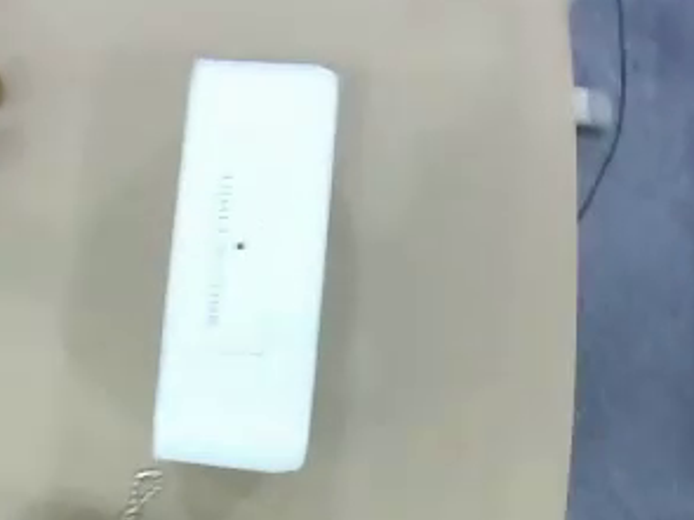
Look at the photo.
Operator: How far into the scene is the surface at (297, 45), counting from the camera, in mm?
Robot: Around 355 millimetres.
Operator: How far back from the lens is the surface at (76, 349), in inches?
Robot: Around 12.4 inches.
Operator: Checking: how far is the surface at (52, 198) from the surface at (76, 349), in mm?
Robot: Around 61 millimetres.
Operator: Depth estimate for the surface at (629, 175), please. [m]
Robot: Around 1.382 metres.
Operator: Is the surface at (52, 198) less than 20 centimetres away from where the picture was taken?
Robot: Nope.
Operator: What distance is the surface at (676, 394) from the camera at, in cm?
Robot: Around 132.8 centimetres.
